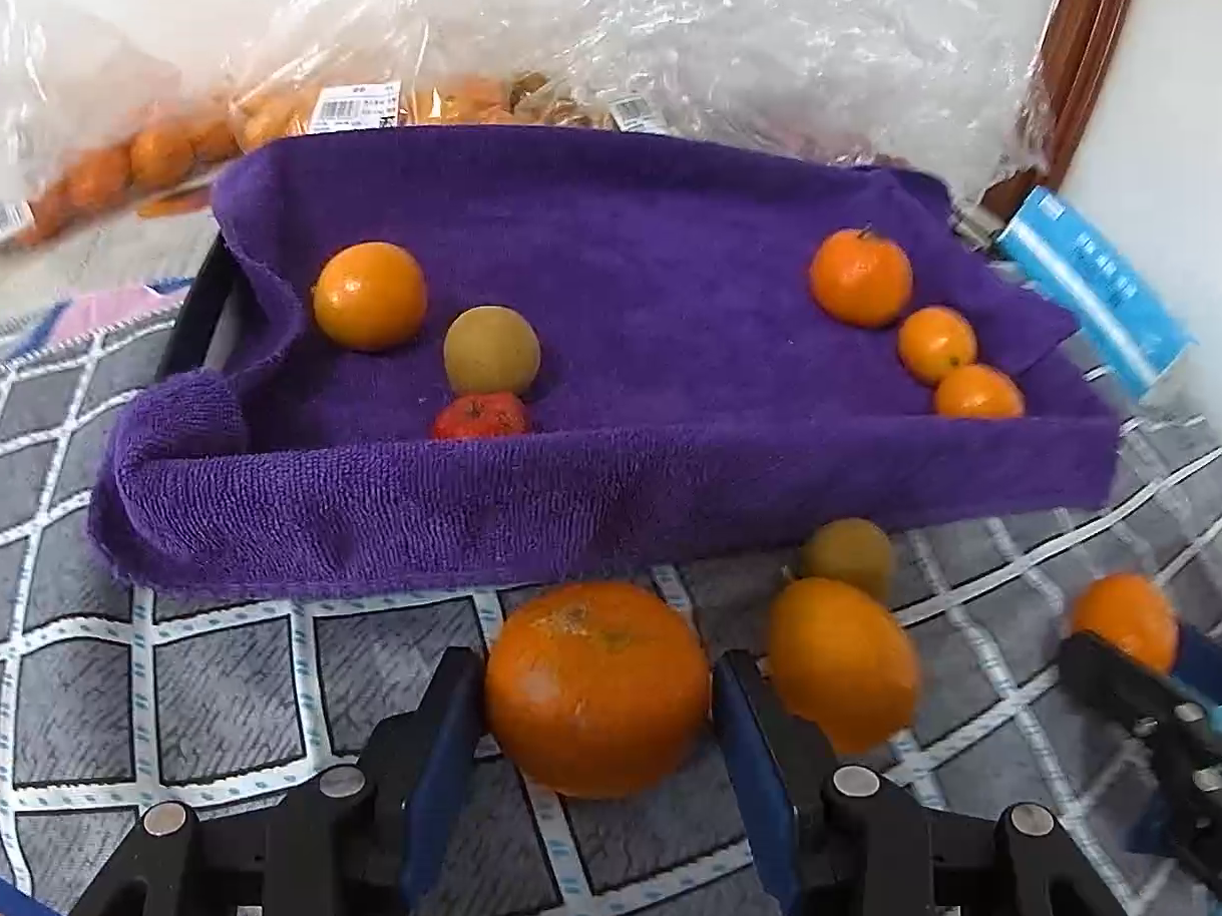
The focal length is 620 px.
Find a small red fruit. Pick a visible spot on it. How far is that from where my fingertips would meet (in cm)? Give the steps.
Where the fingertips would meet: at (597, 669), depth ~ 13.1 cm
Small red fruit: at (471, 415), depth ~ 13.8 cm
Forward = object depth - fingertip depth = 13.8 - 13.1 = 0.7 cm
Right of the fingertips ~ -2.9 cm
Down from the fingertips ~ -5.6 cm
Straight-line distance = sqrt(forward**2 + right**2 + down**2) = sqrt(0.7**2 + (-2.9)**2 + (-5.6)**2) = 6.3 cm
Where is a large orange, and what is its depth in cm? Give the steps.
Location: (594, 672)
Opposite edges: (485, 690), (709, 690)
Span in the image = 709 - 485 = 224 px
Physical span ~ 3.9 cm
Distance = focal length * physical span / span in the image = 620 * 3.9 / 224 = 10.8 cm
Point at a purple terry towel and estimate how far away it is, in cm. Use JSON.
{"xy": [227, 487], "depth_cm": 10.0}
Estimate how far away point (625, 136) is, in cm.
25.4
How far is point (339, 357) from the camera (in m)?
0.167
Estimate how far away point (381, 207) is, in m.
0.223
